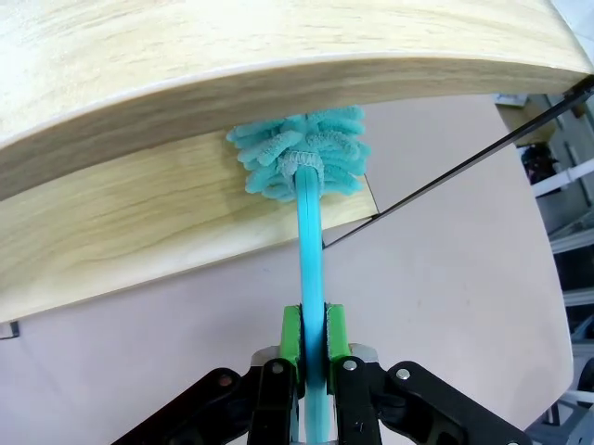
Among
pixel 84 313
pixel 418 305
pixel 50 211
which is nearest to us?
pixel 50 211

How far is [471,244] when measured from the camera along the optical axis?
17.21 inches

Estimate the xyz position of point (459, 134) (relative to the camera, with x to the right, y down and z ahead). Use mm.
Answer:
(248, -148, 476)

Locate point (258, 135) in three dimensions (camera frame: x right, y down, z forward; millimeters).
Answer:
(-20, -43, 151)

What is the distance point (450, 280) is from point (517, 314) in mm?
148

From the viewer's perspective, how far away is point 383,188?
0.424m

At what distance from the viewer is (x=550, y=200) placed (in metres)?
1.696

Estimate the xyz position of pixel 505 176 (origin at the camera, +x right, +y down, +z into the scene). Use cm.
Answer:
(33.6, -8.6, 48.2)

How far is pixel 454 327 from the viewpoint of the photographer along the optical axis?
15.92 inches

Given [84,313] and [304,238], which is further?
[84,313]

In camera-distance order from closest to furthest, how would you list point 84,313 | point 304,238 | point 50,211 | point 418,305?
point 304,238 < point 50,211 < point 84,313 < point 418,305

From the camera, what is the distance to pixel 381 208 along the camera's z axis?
0.417 metres

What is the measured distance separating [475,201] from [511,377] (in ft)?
0.920

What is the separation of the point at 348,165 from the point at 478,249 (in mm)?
370

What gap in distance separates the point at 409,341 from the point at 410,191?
195mm

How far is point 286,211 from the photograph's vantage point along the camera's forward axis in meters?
0.219

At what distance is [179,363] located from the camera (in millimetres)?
328

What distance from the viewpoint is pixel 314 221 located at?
0.139 m

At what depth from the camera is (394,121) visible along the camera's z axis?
452mm

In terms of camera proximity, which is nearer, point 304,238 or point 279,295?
point 304,238

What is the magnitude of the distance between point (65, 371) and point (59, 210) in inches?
9.09

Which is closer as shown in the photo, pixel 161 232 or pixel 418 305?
pixel 161 232
